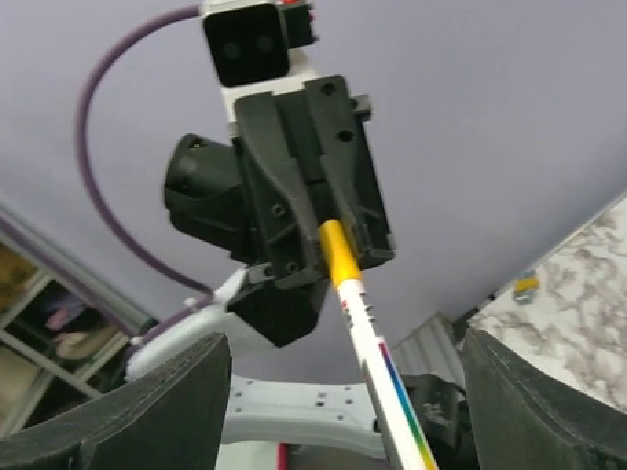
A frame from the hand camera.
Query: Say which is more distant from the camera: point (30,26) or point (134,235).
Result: point (134,235)
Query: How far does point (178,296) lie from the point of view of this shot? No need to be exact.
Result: 770mm
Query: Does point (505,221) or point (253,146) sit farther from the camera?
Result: point (505,221)
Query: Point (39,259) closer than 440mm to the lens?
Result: no
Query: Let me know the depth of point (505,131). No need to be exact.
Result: 699mm
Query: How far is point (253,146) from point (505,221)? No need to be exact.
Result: 569mm
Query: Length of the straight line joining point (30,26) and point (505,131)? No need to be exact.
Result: 568mm
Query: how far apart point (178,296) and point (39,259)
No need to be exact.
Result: 176mm
